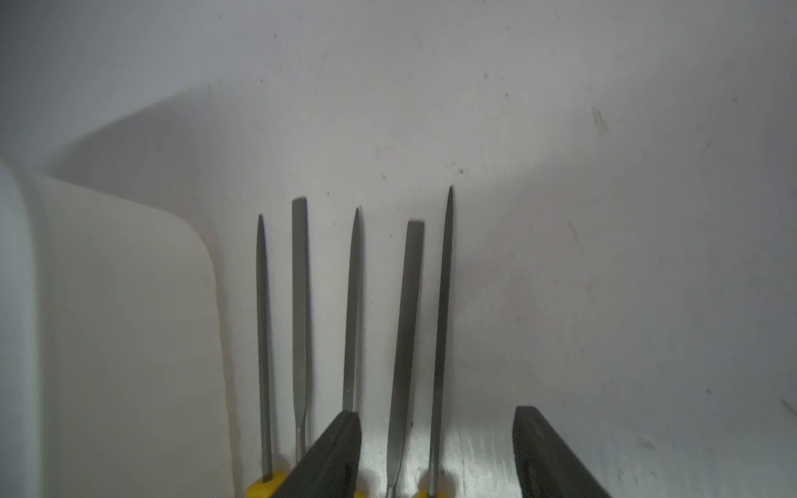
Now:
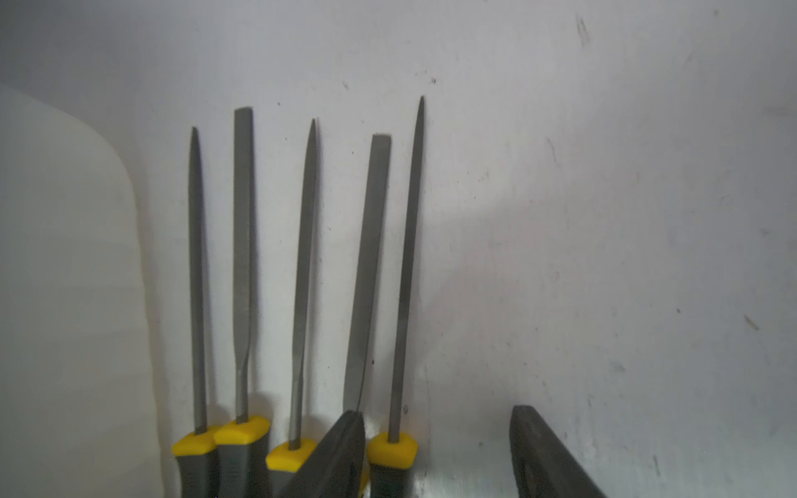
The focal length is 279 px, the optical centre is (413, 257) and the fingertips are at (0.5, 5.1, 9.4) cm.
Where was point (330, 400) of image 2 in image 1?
[375, 456]
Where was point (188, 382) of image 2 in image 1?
[256, 432]
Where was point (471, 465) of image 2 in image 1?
out of view
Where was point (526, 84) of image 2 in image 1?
[547, 172]
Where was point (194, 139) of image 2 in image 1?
[260, 224]
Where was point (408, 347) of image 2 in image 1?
[444, 412]
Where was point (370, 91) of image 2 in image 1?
[405, 181]
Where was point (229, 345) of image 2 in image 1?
[289, 402]
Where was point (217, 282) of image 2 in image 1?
[279, 346]
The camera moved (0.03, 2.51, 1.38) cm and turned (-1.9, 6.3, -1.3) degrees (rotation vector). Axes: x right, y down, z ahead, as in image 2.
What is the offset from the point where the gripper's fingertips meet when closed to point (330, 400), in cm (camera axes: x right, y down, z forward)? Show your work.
Same point in image 1: (375, 456)
Lens distortion: small, but non-square pixels can throw off triangulation
Depth by eye: about 10.7 cm
Right of the camera: about -3.2 cm
Down from the camera: about 5.1 cm
Offset = (right, down, depth) - fingertips = (-3.2, 5.1, 10.7) - (0.5, 5.1, 9.4) = (-3.7, 0.0, 1.3) cm
Is that point where the fingertips would close? maybe
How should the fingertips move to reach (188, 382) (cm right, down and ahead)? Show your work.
Same point in image 1: (256, 432)
Lens distortion: small, but non-square pixels can throw off triangulation
Depth by eye: about 11.6 cm
Right of the camera: about -9.5 cm
Down from the camera: about 4.8 cm
Offset = (right, down, depth) - fingertips = (-9.5, 4.8, 11.6) - (0.5, 5.1, 9.4) = (-10.0, -0.3, 2.2) cm
Is that point where the fingertips would close? no
